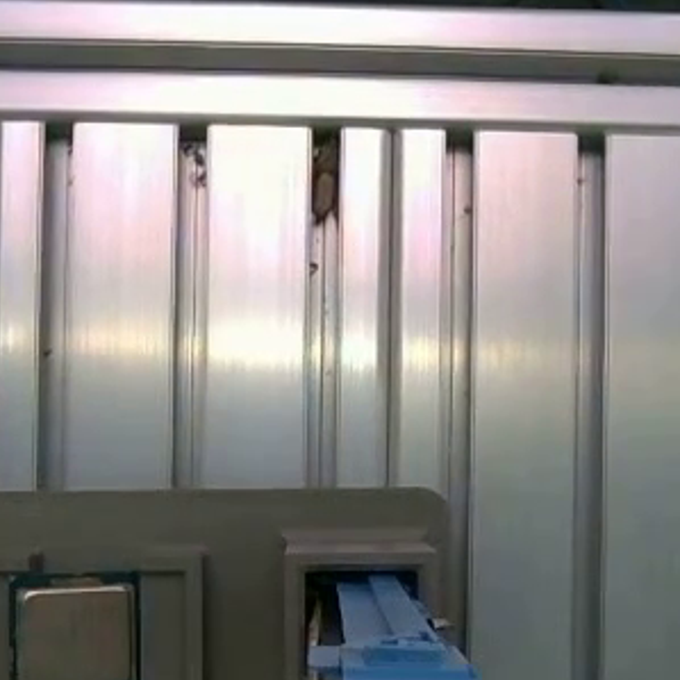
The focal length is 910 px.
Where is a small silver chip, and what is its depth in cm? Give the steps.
Location: (76, 626)
Edges: (14, 641), (132, 638)
Size in pixels = sqrt((132 - 14)^2 + (641 - 638)^2) = 118 px
Actual size: about 3.2 cm
Distance = focal length * actual size / size in pixels = 910 * 3.2 / 118 = 24.7 cm
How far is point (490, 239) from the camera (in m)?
0.27
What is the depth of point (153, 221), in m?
0.27
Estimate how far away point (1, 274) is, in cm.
26.9
